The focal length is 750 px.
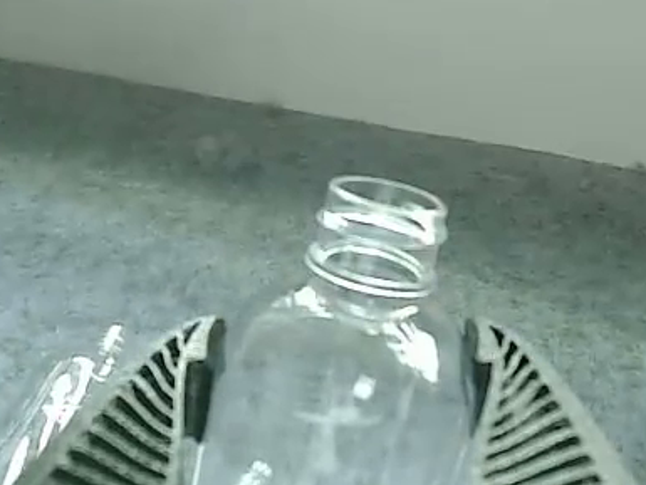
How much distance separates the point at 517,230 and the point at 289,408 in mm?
304

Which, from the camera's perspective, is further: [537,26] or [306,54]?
[306,54]

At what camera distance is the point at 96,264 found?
38.1 centimetres

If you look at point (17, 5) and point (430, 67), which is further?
point (17, 5)

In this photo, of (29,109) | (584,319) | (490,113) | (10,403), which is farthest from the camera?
(29,109)

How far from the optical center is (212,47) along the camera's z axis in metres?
0.53

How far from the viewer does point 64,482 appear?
0.292ft

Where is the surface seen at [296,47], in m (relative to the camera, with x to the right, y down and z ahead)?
(-0.018, -0.130, 0.500)

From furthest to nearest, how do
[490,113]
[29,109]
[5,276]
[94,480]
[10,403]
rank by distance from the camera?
1. [29,109]
2. [490,113]
3. [5,276]
4. [10,403]
5. [94,480]

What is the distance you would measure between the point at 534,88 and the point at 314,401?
37.8 cm

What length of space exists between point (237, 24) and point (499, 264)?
0.832ft

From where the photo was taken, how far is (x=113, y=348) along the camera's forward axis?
33.0cm

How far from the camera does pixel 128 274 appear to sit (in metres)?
0.37

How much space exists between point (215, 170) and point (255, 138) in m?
0.05

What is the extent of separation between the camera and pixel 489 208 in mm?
417

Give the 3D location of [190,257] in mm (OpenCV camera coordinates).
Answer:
(-66, 7, 384)

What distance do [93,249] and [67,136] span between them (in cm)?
13.5

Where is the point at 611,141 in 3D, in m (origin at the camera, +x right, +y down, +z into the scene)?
(0.175, -0.061, 0.450)

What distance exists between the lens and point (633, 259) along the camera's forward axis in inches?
14.89

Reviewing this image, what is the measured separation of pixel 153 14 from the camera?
53.1 centimetres

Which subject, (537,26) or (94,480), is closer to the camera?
(94,480)

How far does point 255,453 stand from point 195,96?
0.46 metres

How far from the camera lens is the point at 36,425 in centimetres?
29.5
